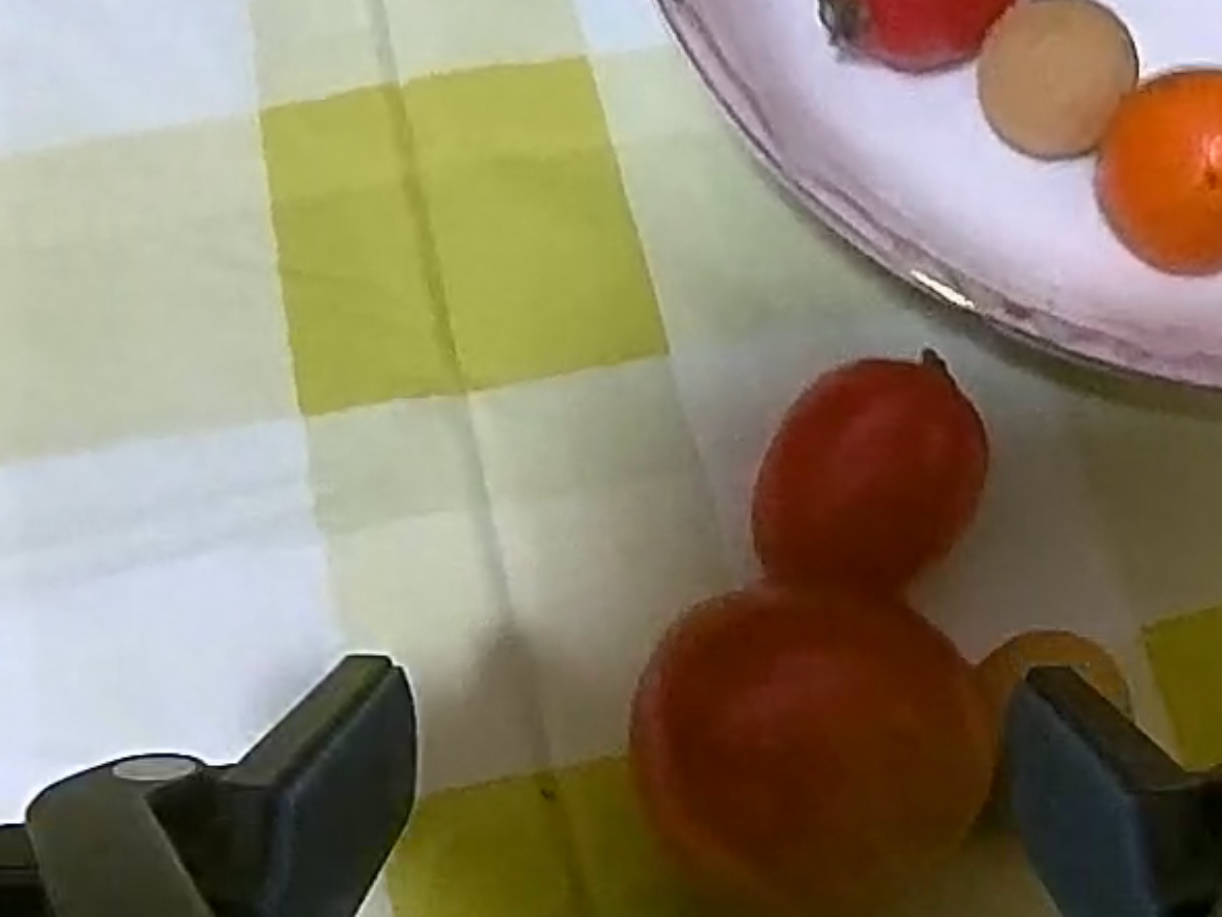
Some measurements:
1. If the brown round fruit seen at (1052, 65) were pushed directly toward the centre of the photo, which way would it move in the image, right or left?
left
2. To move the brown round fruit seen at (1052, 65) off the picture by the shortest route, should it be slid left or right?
right
